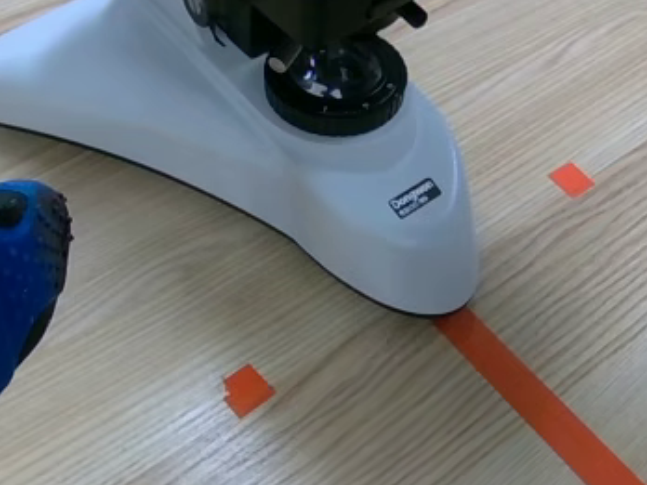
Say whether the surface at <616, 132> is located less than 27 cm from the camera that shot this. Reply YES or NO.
NO
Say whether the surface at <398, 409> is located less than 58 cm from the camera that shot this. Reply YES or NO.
YES
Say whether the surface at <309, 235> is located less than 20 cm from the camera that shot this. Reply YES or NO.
NO
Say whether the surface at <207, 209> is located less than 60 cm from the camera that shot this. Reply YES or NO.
YES
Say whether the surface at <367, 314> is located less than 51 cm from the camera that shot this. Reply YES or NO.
YES
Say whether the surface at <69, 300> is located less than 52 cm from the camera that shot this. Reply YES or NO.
YES
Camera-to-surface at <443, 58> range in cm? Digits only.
46.6
